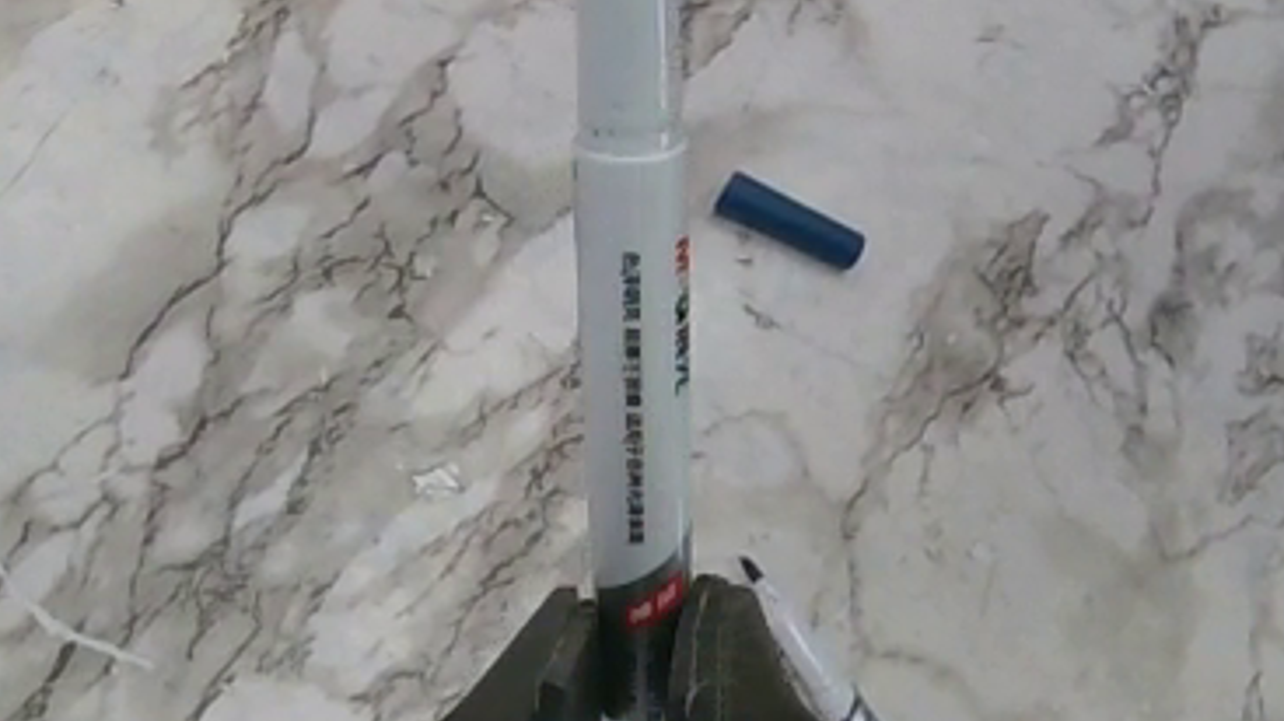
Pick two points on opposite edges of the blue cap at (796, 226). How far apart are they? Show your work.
True span ≈ 4.1 cm
Opposite edges: (721, 189), (859, 258)
Span in the image = √((859 - 721)² + (258 - 189)²) = 154 px
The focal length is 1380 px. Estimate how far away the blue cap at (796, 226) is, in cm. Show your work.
Distance = focal length · true span / span in the image = 1380 · 4.1 / 154 = 36.7 cm
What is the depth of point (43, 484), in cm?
27.6
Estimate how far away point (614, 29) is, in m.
0.11
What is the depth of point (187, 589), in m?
0.28
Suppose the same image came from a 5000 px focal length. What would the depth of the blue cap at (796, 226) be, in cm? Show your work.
Distance = focal length · true span / span in the image = 5000 · 4.1 / 154 = 133.1 cm
